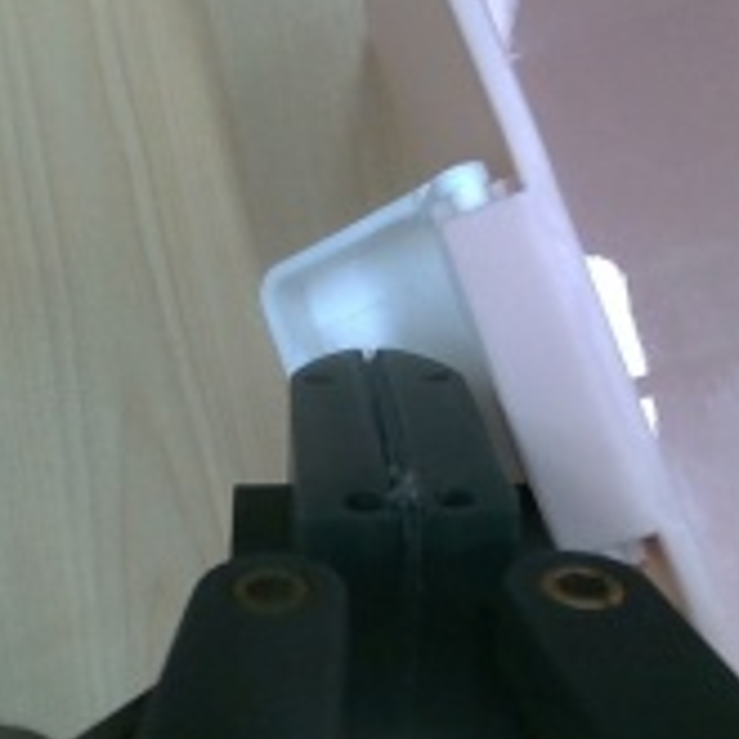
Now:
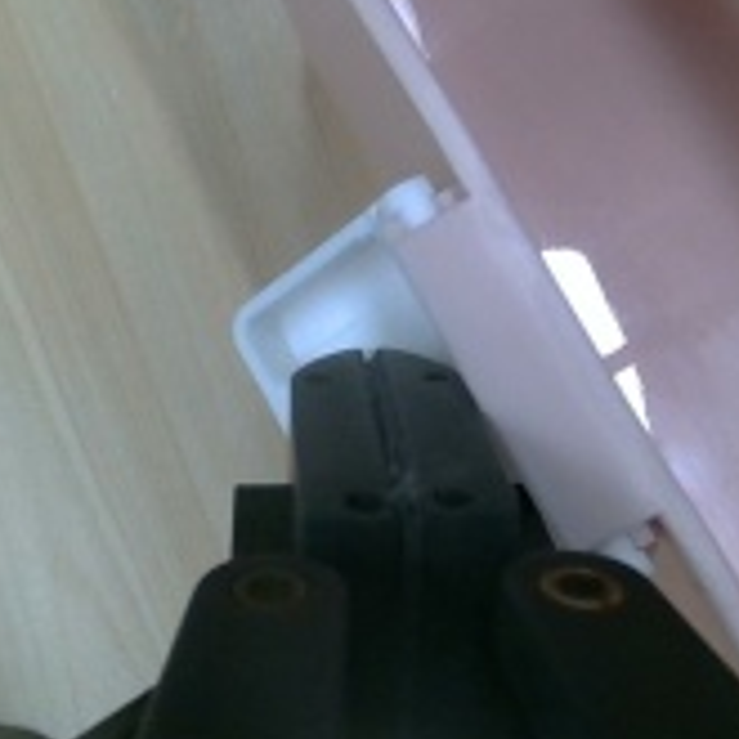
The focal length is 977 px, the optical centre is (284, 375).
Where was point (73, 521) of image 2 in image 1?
[160, 377]
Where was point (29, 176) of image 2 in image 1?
[173, 29]
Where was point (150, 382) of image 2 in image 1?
[261, 252]
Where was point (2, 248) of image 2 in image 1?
[133, 95]
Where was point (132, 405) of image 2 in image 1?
[239, 271]
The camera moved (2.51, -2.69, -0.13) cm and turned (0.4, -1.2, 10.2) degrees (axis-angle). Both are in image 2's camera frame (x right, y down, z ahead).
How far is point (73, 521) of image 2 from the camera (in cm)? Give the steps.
Same point in image 1: (160, 377)
Lens distortion: small
With the camera's turn undone = (160, 377) rotated by (-0.4, 1.2, -10.2) degrees = (184, 404)
Disparity in y = 404 − 521 = -117 px
Pixels from centre = 404 − 375 = 29 px
Depth = (focal length × move down − pixels from centre × move ahead) ÷ disparity = (977 × (-2.69) − 29 × (-0.13)) ÷ (-117) = (-2628.13 − (-3.77)) ÷ (-117) = -2624.36 ÷ (-117) = 22.4 cm
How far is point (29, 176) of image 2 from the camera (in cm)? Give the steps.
Same point in image 1: (173, 29)
Lens distortion: small
With the camera's turn undone = (173, 29) rotated by (-0.4, 1.2, -10.2) degrees = (135, 61)
Disparity in y = 61 − 176 = -115 px
Pixels from centre = 61 − 375 = -314 px
Depth = (focal length × move down − pixels from centre × move ahead) ÷ disparity = (977 × (-2.69) − (-314) × (-0.13)) ÷ (-115) = (-2628.13 − 40.82) ÷ (-115) = -2668.95 ÷ (-115) = 23.2 cm
